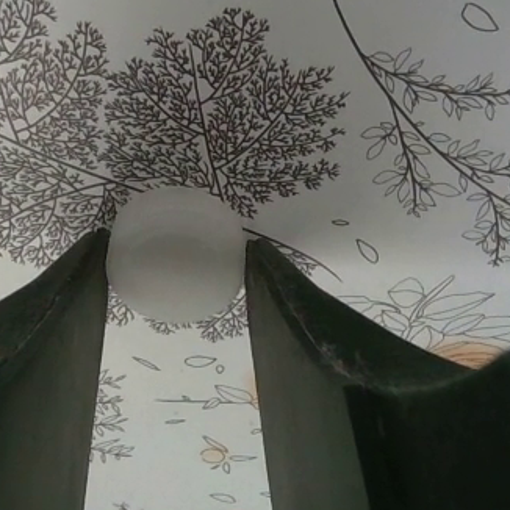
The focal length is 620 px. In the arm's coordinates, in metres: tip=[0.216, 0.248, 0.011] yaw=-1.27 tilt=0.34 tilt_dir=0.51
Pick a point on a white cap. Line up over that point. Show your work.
White cap: pixel (177, 252)
Going straight down, the gripper lands at: (175, 247)
Offset right in the picture: about 0.001 m
Offset up in the picture: about 0.007 m
Picture right, in the arm's axes = (cos(yaw), sin(yaw)) = (cos(-1.27), sin(-1.27)) = (0.296, -0.955)
Picture up, in the arm's axes = (-sin(yaw), cos(yaw)) = (0.955, 0.296)
Move = offset right * picture right + offset up * picture up = 0.001 * (0.296, -0.955) + 0.007 * (0.955, 0.296) = (0.007, 0.001) m
New position = tip + move = (0.216, 0.248) + (0.007, 0.001) = (0.223, 0.249) m
Distance to move = sqrt(0.007^2 + 0.001^2) = 0.007 m
Lined up before moving (within 0.02 m)? 0.007 < 0.02, so yes
